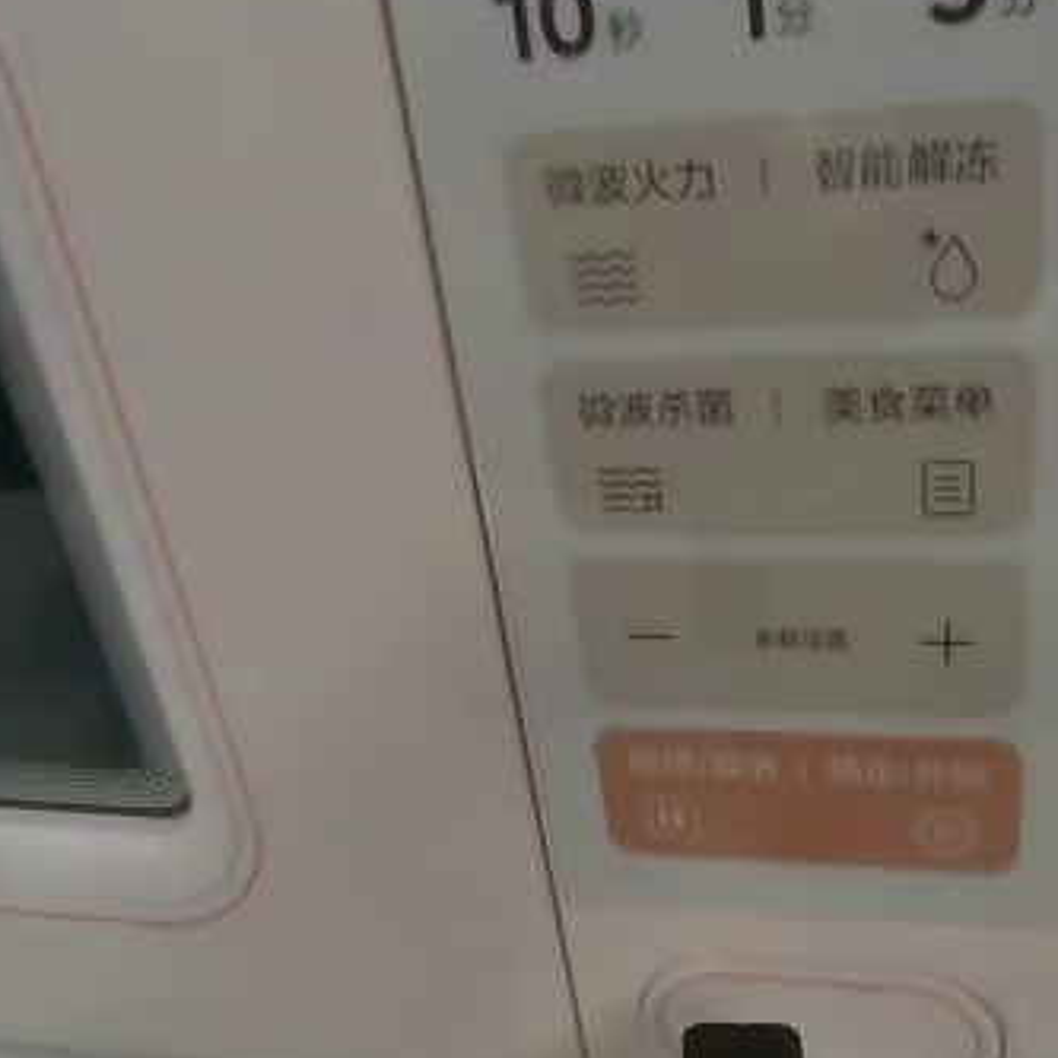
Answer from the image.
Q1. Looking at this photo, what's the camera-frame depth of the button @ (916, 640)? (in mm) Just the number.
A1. 159

